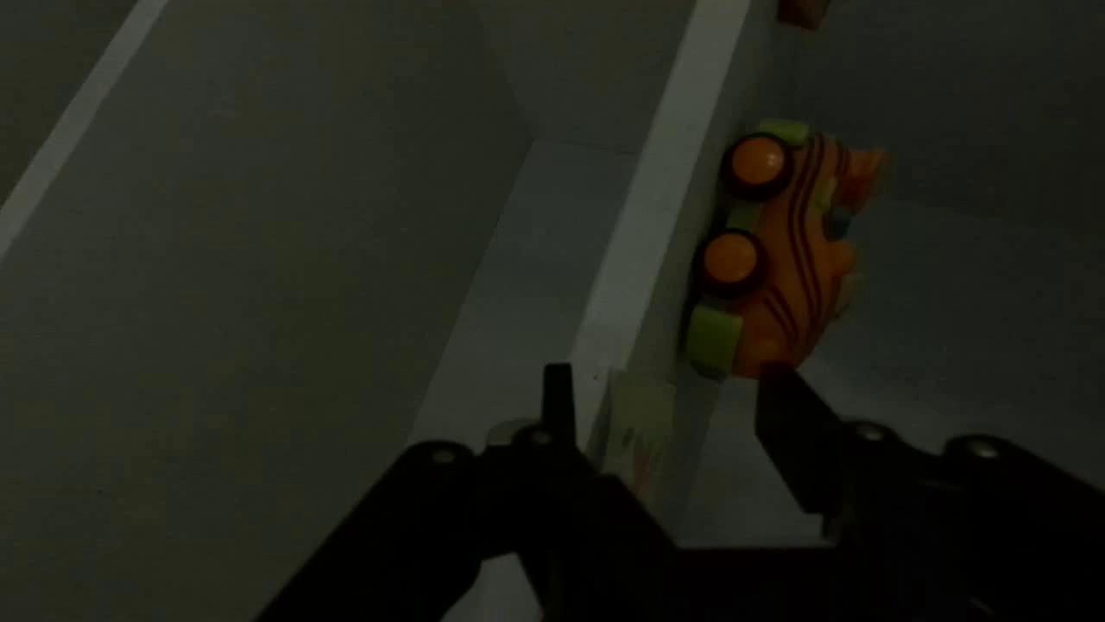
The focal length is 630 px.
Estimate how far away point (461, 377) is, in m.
0.641
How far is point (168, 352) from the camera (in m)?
0.371
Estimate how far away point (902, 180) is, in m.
0.581
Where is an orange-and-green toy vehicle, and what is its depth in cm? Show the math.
Pixel: (777, 279)
Edge pixels: (746, 376), (814, 133)
Size in the image = √((814 − 746)² + (376 − 133)²) = 252 px
True size ≈ 11.0 cm
Depth = focal length × true size / size in the image = 630 × 11.0 / 252 = 27.5 cm
